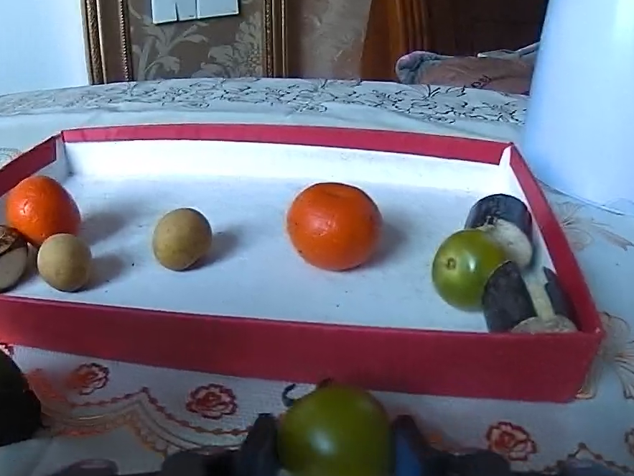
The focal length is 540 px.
depth check: the green fruit located at x=336, y=431 vs the white kettle located at x=627, y=116, which is farther
Answer in JSON.
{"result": "white kettle"}
Let's figure out how wide the bigger orange located at x=332, y=220 is. Answer in metres. Answer in JSON.
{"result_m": 0.043}
Width across the small round tan fruit located at x=180, y=239, please. Answer in metres. Answer in JSON.
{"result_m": 0.030}
